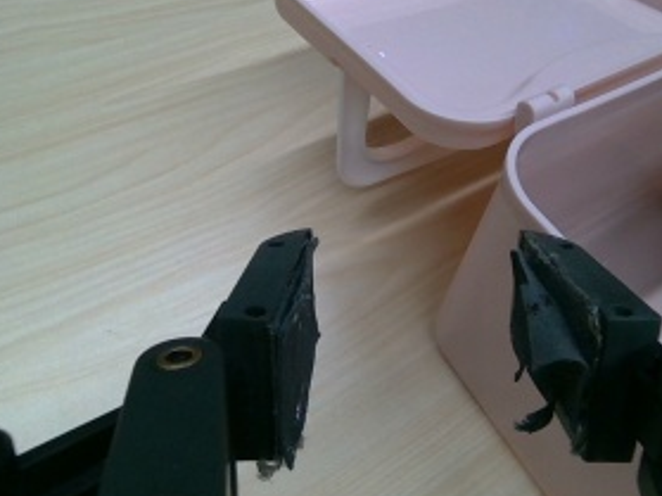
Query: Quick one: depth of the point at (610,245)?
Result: 292mm
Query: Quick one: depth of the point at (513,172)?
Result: 153mm
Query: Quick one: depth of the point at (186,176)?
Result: 306mm
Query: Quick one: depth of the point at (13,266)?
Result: 270mm
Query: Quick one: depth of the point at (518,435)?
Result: 216mm
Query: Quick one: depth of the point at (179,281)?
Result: 270mm
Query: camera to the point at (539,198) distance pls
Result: 213mm
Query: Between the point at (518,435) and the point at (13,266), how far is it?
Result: 256mm
